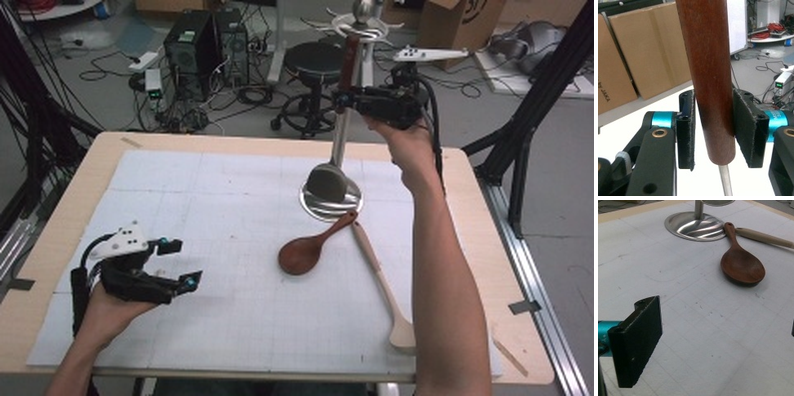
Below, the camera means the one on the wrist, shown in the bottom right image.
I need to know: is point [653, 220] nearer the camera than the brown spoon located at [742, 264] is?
No
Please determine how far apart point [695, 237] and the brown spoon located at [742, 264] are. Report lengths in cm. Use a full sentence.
The Euclidean distance from point [695, 237] to the brown spoon located at [742, 264] measures 13.0 centimeters.
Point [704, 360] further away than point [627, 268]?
No
